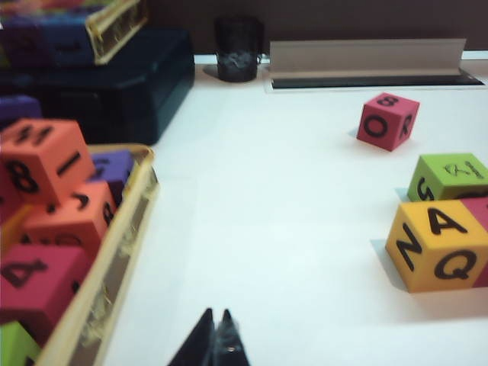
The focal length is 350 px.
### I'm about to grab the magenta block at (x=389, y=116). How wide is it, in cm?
6.5 cm

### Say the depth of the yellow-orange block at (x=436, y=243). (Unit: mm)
242 mm

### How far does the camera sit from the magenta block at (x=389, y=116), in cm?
41.7 cm

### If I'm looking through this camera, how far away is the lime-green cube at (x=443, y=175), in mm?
310 mm

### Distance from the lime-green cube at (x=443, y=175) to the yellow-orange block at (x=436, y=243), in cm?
9.3 cm

